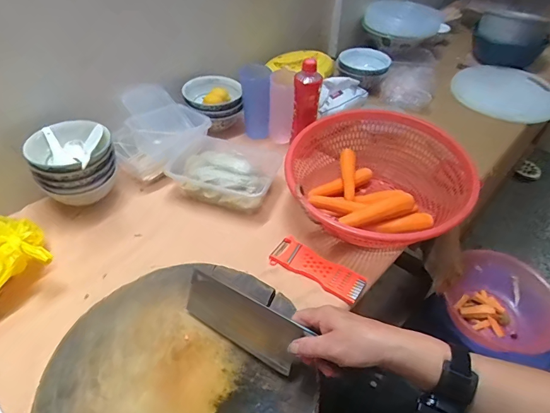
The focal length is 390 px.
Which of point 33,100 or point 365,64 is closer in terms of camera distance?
point 33,100

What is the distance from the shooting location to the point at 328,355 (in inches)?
17.11

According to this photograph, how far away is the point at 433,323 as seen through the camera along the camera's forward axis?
991 mm

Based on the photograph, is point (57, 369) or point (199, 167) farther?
point (199, 167)

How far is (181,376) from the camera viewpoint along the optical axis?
0.525 m

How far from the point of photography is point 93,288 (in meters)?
0.664

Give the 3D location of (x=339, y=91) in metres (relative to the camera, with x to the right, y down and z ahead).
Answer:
(0.164, -0.292, 0.980)

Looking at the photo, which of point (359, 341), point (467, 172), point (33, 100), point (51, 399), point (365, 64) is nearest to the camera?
point (359, 341)

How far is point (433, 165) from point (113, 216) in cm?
67.5

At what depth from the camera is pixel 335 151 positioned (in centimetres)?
88.9

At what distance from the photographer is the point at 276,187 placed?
35.36 inches

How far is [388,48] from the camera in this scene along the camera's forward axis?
139.9 cm

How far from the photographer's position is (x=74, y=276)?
67.6cm

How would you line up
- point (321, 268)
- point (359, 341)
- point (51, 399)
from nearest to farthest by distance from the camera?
point (359, 341), point (51, 399), point (321, 268)

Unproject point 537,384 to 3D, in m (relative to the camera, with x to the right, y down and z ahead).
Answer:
(0.268, 0.182, 0.394)

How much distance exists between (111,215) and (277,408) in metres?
0.510

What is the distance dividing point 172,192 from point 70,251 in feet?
0.729

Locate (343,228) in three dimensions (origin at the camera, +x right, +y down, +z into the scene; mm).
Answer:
(112, 36, 633)

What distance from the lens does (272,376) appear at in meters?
0.523

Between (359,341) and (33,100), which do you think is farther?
(33,100)

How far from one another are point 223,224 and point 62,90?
0.532 m

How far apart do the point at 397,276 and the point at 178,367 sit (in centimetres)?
122.3

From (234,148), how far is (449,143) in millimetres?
453
